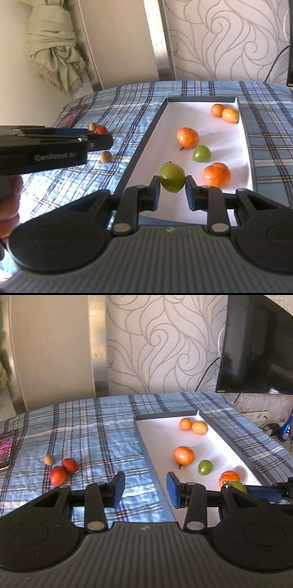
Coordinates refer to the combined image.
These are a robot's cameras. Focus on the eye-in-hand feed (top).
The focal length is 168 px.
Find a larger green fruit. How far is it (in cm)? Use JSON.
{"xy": [172, 178], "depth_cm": 13.9}
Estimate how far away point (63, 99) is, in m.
0.676
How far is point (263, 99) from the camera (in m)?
0.412
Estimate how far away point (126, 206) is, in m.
0.071
